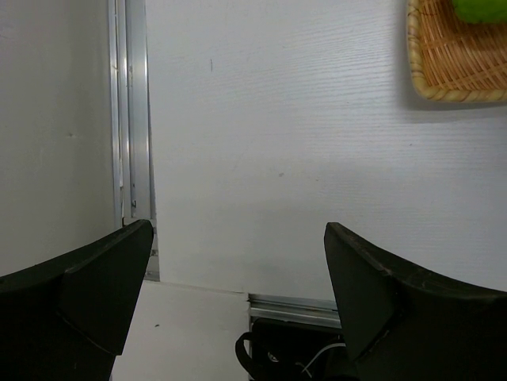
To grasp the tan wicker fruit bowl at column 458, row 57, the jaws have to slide right.
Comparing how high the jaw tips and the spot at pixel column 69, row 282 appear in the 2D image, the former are higher.
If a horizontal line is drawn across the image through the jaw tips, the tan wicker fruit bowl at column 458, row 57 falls above it.
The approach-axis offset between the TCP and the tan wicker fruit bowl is 0.166 meters.
